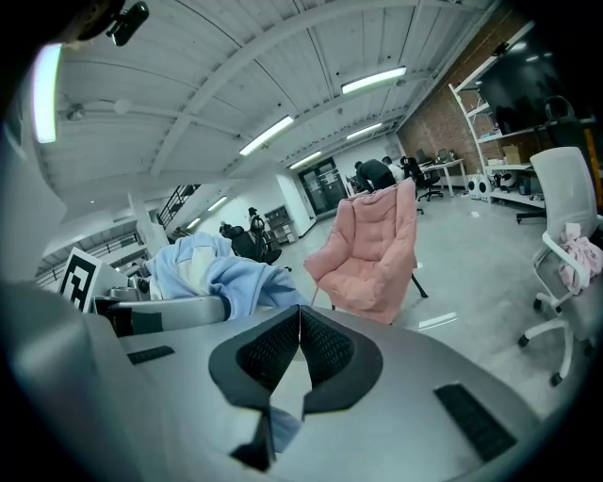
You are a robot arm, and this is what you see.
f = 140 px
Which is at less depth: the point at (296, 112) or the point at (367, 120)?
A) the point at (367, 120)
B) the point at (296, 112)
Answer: B)
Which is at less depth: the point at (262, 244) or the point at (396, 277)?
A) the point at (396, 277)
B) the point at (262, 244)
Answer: A)
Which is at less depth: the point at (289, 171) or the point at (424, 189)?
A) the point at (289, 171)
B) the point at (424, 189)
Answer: B)
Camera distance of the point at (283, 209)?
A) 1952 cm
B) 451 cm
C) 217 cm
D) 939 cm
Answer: B)
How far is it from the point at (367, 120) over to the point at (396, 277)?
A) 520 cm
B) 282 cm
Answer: A)
